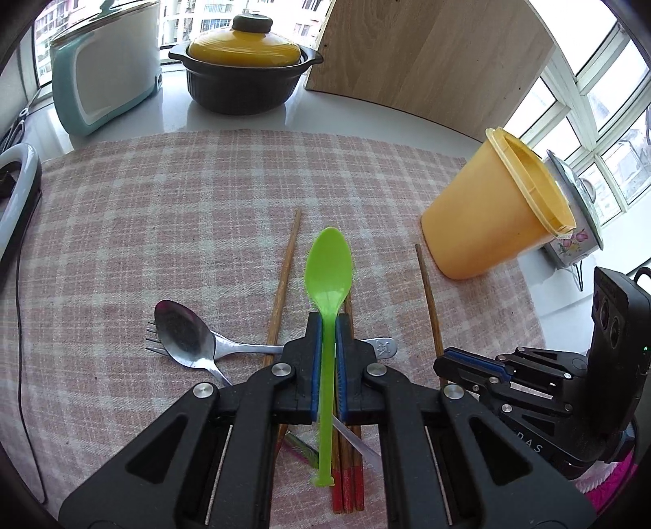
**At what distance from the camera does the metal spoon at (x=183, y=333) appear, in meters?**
Its depth is about 0.140 meters.

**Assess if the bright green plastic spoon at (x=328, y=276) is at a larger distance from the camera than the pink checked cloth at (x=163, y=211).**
no

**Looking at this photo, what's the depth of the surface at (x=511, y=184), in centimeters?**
I'd say 15.0 centimeters.

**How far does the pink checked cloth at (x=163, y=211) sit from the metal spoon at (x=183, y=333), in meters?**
0.109 meters or so.

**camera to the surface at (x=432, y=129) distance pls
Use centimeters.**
It's roughly 43.7 centimeters from the lens.

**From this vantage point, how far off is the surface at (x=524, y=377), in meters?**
0.128 meters.

